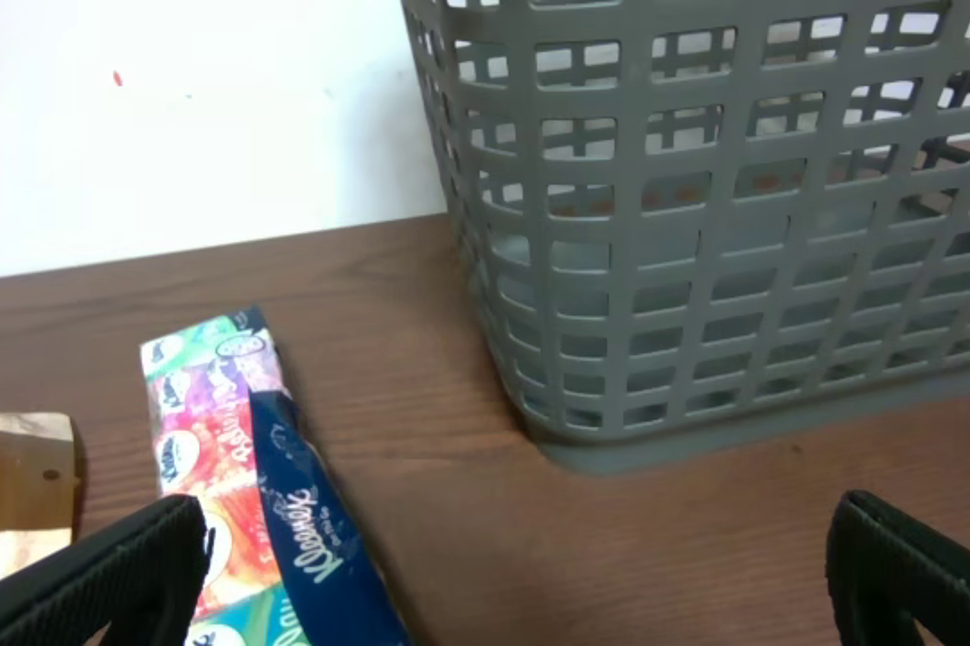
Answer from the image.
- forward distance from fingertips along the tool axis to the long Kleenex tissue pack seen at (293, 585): 7.2 centimetres
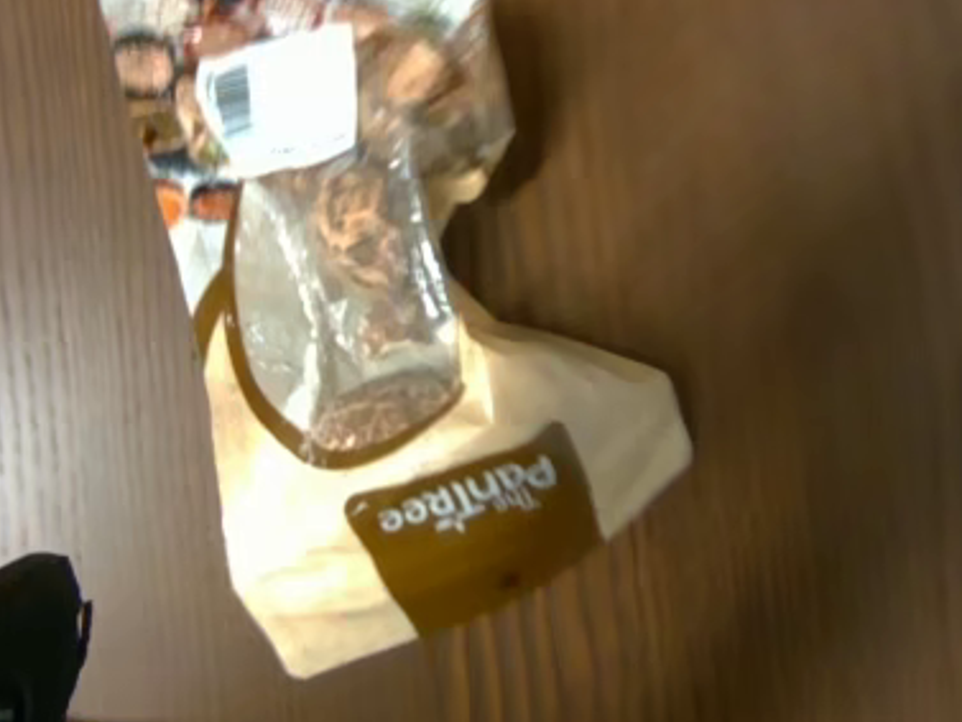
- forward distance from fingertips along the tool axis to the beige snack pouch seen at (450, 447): 12.5 centimetres
